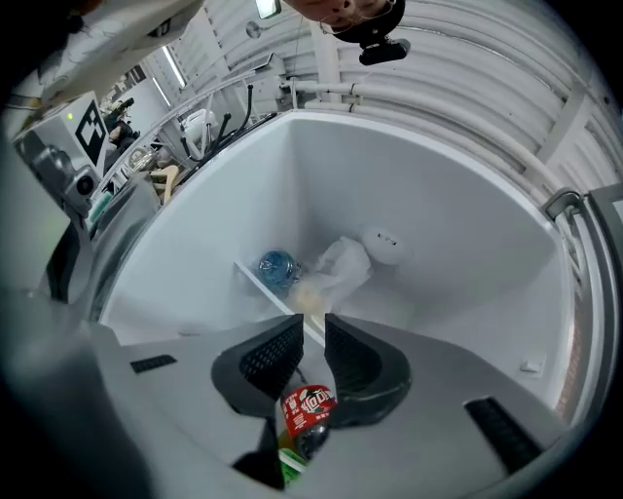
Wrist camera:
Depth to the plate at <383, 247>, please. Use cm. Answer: 27.8 centimetres.
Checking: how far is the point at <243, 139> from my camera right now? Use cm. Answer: 17.3 centimetres.
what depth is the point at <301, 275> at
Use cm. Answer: 36.0 centimetres.
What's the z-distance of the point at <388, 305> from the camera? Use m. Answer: 0.413 metres.
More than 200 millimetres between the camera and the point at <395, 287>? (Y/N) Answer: Y.
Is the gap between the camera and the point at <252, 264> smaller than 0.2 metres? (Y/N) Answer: N.
